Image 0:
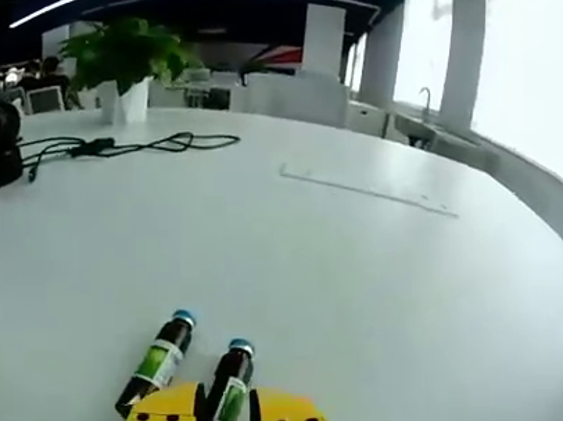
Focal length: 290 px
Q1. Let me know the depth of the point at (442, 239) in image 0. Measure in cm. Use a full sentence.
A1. Seen from the camera, the point at (442, 239) in image 0 lies at a depth of 33.1 cm.

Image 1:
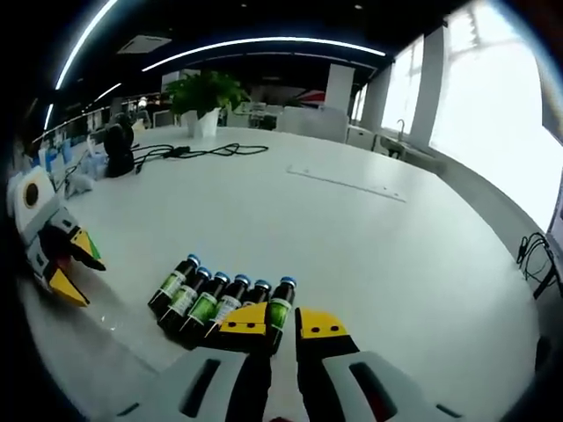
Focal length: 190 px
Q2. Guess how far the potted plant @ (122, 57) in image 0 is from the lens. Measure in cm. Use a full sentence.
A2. The camera is separated from the potted plant @ (122, 57) in image 0 by 56.6 cm.

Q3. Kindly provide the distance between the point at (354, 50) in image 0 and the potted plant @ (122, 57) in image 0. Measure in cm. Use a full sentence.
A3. A string stretched from the point at (354, 50) in image 0 to the potted plant @ (122, 57) in image 0 would measure 593.4 cm.

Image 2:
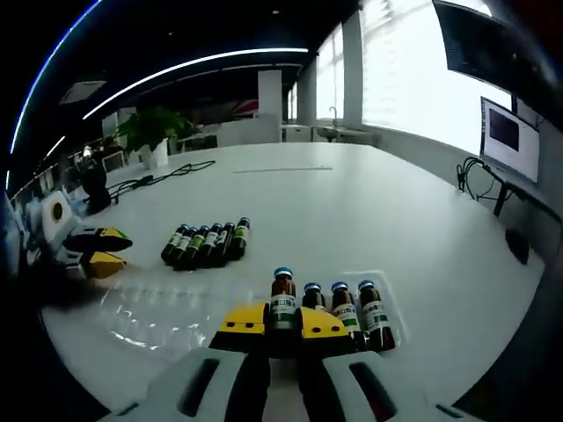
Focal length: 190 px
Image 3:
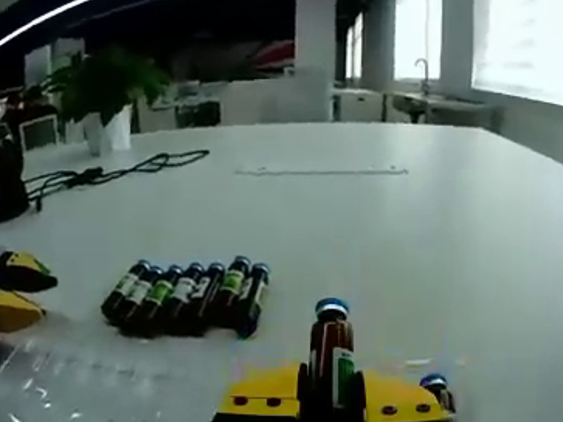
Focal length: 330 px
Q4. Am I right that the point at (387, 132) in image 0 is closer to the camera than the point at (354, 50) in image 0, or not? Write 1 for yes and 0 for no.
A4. 1

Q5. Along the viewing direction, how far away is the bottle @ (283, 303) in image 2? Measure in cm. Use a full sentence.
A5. Looking through the camera, the bottle @ (283, 303) in image 2 is about 10.2 cm away.

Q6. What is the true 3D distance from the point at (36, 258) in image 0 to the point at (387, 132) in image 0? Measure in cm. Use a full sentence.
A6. The point at (36, 258) in image 0 and the point at (387, 132) in image 0 sit about 275.5 cm from each other.

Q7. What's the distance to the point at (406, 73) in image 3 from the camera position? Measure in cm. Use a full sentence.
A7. The distance between the lens and the point at (406, 73) in image 3 is 330.3 cm.

